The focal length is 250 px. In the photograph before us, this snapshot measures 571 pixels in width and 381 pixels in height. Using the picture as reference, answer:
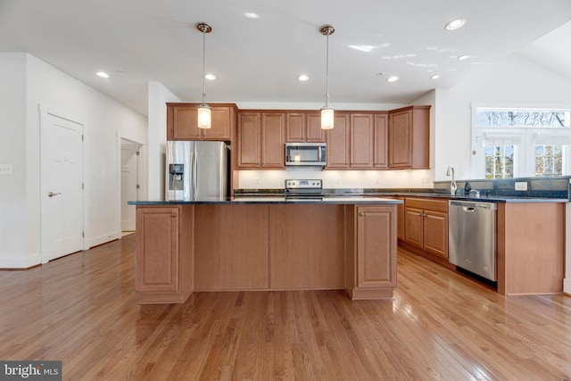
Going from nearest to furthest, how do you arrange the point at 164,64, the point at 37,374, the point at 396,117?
the point at 37,374 → the point at 164,64 → the point at 396,117

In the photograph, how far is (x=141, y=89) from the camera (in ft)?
13.9

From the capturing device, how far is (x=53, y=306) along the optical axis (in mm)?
2121

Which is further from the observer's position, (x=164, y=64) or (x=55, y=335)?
(x=164, y=64)

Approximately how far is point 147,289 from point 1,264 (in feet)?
8.28

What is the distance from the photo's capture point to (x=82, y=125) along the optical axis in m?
4.03

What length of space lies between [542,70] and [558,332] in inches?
181

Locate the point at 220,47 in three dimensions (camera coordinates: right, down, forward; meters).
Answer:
(-0.75, -1.66, 2.91)

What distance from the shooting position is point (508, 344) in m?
1.59

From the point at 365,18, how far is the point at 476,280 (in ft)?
9.78

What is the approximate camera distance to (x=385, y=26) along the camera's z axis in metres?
2.51

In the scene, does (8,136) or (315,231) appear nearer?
(315,231)

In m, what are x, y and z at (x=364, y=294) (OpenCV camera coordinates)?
(0.71, 0.94, 2.26)

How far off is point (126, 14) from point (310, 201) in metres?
2.46

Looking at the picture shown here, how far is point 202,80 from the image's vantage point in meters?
3.87

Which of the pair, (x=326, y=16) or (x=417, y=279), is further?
(x=417, y=279)

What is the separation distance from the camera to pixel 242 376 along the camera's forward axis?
52.3 inches

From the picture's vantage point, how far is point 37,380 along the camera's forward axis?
135 cm

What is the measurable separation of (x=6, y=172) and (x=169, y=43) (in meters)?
2.63

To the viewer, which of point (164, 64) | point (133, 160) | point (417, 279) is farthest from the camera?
point (133, 160)

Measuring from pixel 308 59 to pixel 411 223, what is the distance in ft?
9.44

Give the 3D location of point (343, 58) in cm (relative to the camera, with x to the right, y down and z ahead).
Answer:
(74, -167, 316)

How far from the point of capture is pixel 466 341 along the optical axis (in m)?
1.63
